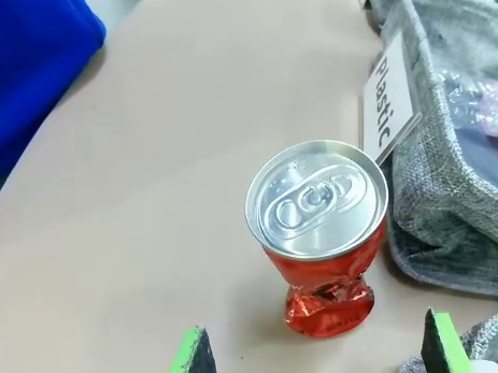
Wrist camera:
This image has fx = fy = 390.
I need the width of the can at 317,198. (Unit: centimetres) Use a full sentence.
To fit around the can at 317,198, the fingers should spread 4.3 cm.
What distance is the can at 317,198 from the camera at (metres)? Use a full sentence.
From the viewpoint of this photo, the can at 317,198 is 0.137 m away.
